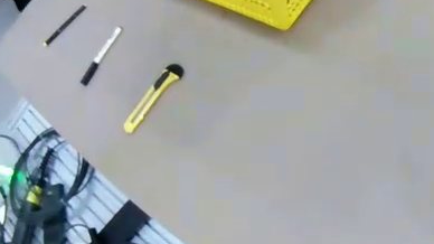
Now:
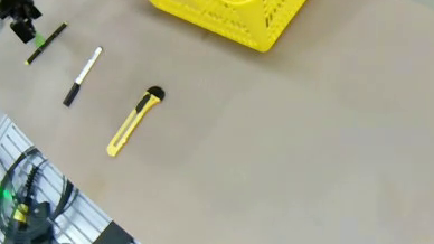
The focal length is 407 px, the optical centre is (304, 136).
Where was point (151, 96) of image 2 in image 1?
[170, 74]
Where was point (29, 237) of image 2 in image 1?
[41, 219]
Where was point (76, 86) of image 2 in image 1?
[94, 65]
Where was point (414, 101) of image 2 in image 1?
out of view
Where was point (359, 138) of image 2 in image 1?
[381, 115]
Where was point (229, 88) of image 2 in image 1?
[249, 66]
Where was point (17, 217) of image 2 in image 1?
[30, 199]
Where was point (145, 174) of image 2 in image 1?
[162, 150]
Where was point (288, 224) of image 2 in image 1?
[306, 201]
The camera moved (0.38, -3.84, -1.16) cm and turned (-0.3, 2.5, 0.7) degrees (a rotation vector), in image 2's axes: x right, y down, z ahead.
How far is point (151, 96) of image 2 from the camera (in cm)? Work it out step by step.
In image 1: (170, 74)
Lens distortion: too large to triangulate
Estimated depth ≈ 66.5 cm
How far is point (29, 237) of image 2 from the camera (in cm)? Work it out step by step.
In image 1: (41, 219)
Lens distortion: too large to triangulate
Estimated depth ≈ 72.5 cm
